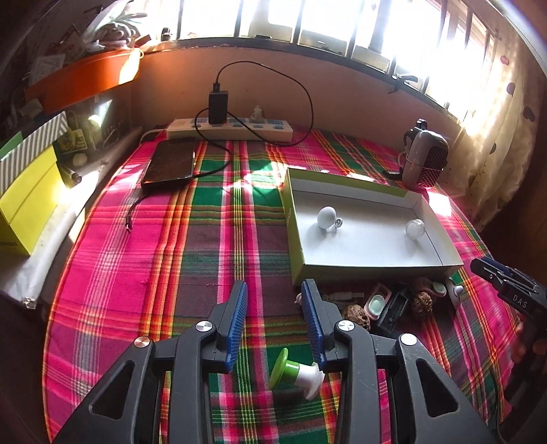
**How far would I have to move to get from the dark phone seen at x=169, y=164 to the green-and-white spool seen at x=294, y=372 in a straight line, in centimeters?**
Roughly 30 centimeters.

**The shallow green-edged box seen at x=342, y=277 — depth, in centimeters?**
Roughly 18 centimeters.

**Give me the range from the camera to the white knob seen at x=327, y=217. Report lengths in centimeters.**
Roughly 23 centimeters.

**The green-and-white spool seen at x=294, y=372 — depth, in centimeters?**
Roughly 11 centimeters.

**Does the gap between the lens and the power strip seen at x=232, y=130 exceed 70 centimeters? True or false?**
False.

